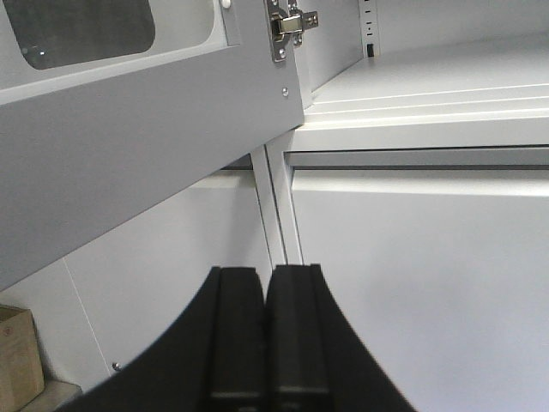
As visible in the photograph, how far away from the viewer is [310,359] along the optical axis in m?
0.08

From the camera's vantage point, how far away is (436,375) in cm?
47.8

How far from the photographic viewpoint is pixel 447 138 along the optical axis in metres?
0.38

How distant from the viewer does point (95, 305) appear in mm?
779

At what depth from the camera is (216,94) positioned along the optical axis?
0.34 m

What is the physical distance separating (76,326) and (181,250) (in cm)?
39.3

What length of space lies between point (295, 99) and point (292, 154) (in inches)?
2.35

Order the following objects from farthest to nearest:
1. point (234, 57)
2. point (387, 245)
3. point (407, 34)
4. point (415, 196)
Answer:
point (407, 34)
point (387, 245)
point (415, 196)
point (234, 57)

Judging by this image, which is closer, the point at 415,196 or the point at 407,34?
the point at 415,196

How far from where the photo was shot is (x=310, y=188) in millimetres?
466

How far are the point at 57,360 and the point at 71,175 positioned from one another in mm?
869

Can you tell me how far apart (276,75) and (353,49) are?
402 millimetres

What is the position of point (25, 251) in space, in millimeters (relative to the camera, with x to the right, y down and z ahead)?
(-126, 34, 227)

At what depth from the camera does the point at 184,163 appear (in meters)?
0.31

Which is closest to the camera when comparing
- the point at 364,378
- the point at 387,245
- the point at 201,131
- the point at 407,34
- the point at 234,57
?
the point at 364,378

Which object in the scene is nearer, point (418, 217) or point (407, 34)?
point (418, 217)

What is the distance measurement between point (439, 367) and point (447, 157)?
242mm

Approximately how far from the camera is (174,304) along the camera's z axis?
66.2cm

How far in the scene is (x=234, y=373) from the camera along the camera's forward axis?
0.251 ft

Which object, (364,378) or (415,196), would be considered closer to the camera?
(364,378)

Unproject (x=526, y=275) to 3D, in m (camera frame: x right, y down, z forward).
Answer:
(0.237, 0.080, 0.387)

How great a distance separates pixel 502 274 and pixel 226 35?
32.9cm

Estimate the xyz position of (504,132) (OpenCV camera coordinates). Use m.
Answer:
(0.199, -0.045, 0.354)
